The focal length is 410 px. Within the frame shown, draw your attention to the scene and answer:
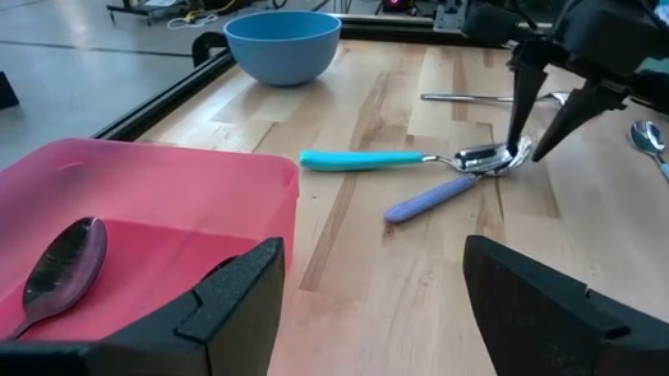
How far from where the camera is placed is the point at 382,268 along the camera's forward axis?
27.6 centimetres

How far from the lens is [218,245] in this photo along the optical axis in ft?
0.976

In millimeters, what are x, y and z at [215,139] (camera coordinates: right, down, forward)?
(-124, -51, 430)

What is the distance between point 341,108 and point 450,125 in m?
0.125

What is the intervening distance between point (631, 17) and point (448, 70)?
332 millimetres

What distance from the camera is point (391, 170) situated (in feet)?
1.230

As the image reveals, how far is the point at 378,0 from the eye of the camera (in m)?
3.653

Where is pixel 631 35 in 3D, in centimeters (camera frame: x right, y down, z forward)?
(18.9, -9.8, 25.8)

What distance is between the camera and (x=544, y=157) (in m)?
0.389

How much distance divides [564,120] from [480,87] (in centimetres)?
21.6

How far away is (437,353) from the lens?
22.4 centimetres

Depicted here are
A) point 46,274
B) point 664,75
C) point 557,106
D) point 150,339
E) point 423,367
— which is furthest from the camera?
point 557,106

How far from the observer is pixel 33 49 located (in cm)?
319.6

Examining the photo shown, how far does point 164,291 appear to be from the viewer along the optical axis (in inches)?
10.39

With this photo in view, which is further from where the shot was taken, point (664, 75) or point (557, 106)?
point (557, 106)

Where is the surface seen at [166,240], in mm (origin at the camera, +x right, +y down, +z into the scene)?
(-123, 38, 303)

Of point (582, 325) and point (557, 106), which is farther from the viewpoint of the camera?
point (557, 106)

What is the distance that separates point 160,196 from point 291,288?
122 millimetres

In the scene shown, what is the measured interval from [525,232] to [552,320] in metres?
0.255

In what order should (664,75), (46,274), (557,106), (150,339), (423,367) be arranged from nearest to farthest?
1. (150,339)
2. (423,367)
3. (46,274)
4. (664,75)
5. (557,106)

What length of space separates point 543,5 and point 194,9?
11.092ft

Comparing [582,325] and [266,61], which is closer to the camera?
[582,325]

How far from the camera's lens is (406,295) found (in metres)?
0.258
